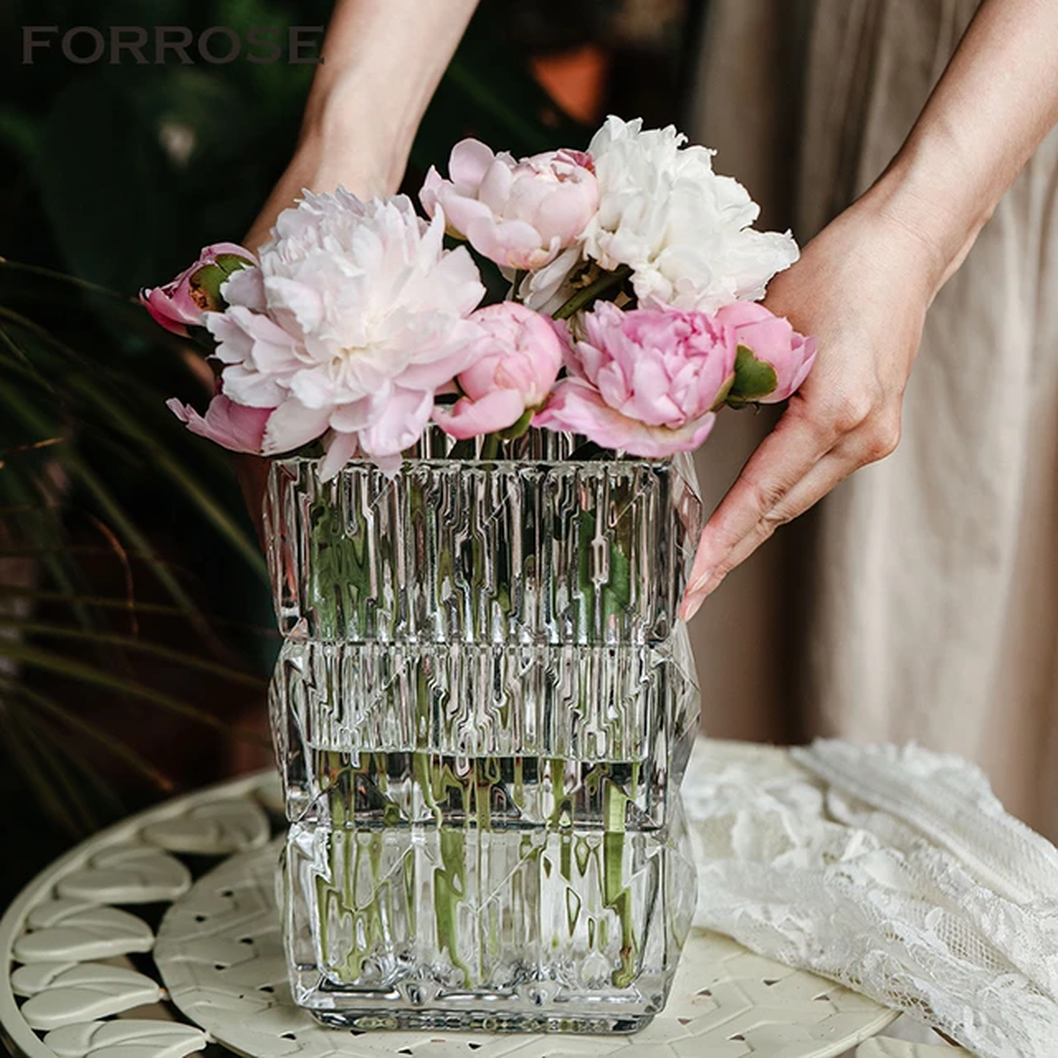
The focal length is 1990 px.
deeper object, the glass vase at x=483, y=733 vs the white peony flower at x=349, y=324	the glass vase
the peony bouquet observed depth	76.3 centimeters
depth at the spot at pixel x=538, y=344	77.0 centimeters
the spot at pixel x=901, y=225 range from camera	93.1 centimeters
